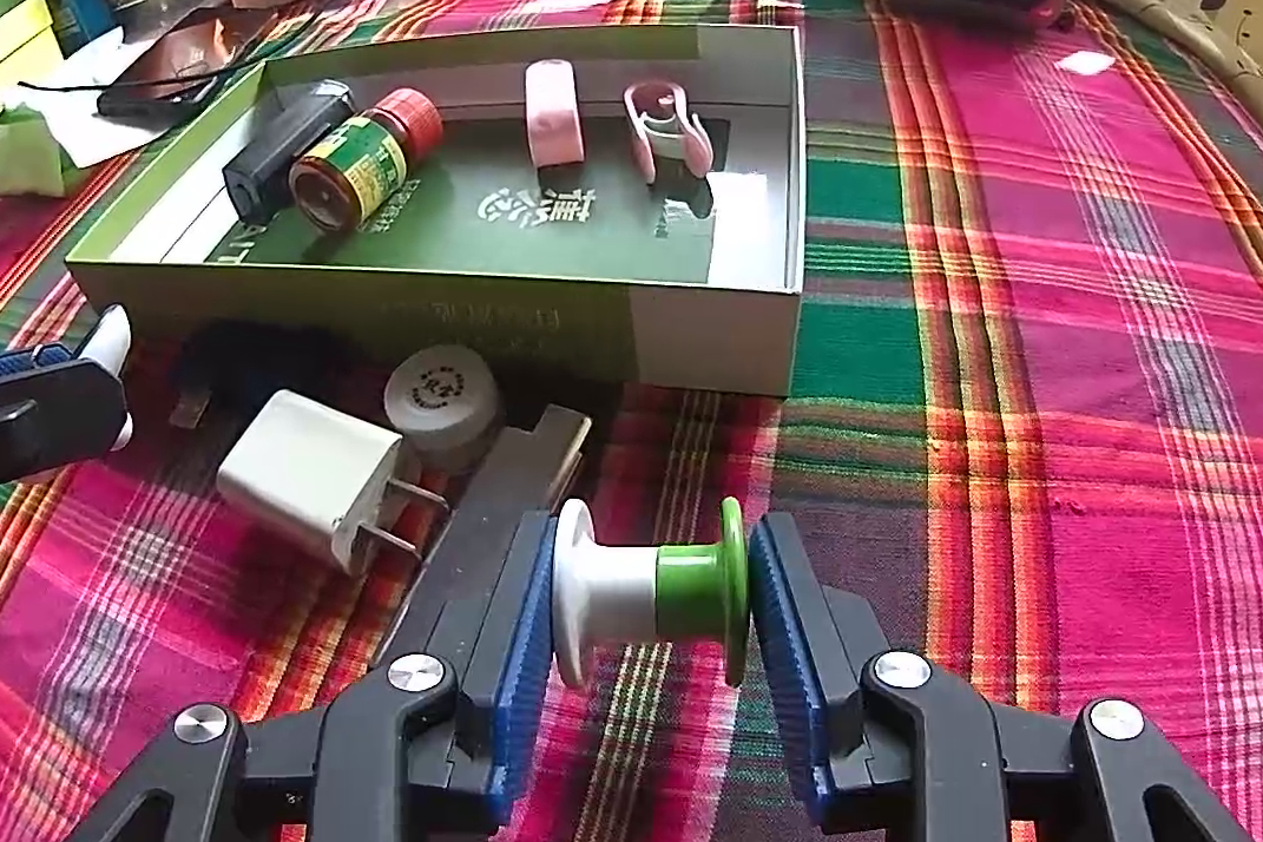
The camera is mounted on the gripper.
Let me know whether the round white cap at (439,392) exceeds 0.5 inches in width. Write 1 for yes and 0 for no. 1
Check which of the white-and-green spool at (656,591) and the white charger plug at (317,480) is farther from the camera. That would be the white charger plug.
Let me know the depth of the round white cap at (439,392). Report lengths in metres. Approximately 0.164 metres.
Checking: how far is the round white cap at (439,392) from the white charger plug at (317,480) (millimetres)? Looks like 35 millimetres.
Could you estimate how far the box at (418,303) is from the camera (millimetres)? It's 172 millimetres away.
